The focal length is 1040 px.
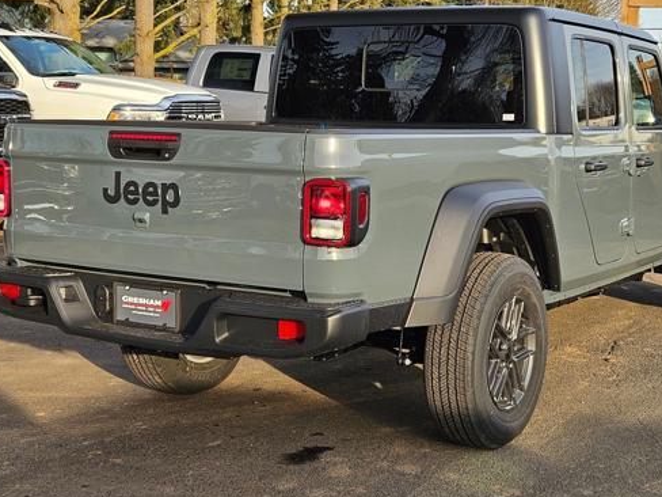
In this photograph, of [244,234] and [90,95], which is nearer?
[244,234]

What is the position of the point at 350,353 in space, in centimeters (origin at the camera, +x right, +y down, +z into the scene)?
(12, 65, 645)

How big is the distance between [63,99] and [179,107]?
132 cm

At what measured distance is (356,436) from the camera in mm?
4827

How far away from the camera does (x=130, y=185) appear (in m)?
4.33

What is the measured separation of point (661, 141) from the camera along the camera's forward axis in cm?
630

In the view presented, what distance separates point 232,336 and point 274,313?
246mm

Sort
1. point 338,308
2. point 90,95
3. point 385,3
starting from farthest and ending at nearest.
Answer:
point 385,3 → point 90,95 → point 338,308

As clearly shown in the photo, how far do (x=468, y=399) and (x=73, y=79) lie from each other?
29.8 feet

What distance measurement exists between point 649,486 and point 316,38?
309 cm

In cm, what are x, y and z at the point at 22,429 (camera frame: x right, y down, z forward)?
(-143, 84, 493)

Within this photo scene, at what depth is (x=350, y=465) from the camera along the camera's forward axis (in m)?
4.43

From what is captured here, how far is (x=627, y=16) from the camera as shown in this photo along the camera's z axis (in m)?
29.8

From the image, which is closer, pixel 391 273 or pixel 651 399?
pixel 391 273

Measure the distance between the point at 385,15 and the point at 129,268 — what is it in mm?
2153

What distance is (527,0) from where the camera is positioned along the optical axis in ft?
144

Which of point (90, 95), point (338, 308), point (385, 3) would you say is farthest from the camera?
point (385, 3)

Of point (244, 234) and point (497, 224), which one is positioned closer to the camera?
point (244, 234)

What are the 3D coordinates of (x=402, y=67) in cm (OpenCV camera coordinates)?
(38, -97, 556)

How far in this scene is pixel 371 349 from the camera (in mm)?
6507

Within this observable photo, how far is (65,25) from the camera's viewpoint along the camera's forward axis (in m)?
18.2

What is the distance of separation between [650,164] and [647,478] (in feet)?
7.91

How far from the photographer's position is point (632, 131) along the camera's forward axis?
595 cm
